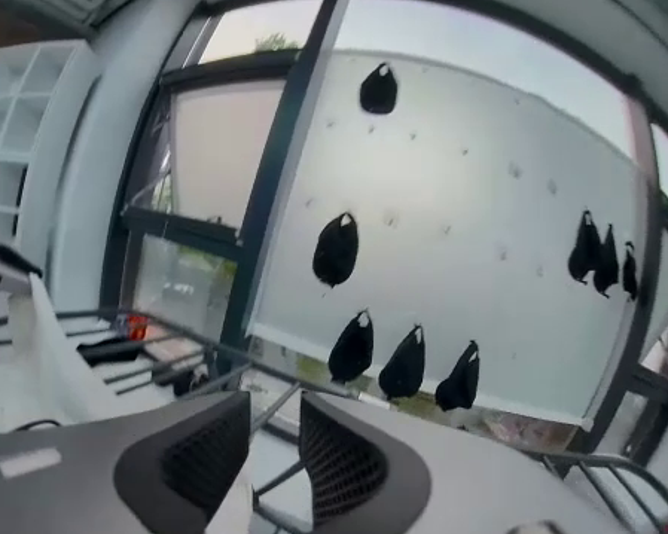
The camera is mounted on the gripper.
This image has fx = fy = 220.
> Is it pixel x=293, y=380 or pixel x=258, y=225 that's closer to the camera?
Pixel x=293, y=380
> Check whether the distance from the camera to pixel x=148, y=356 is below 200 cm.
Yep
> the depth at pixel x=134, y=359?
80.9 cm
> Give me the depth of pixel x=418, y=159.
76.7 cm
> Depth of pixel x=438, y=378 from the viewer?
74.6 cm
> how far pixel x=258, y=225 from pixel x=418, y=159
60.6 cm
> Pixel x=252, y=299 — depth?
76.4 cm
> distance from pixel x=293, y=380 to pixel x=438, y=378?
61.3 cm
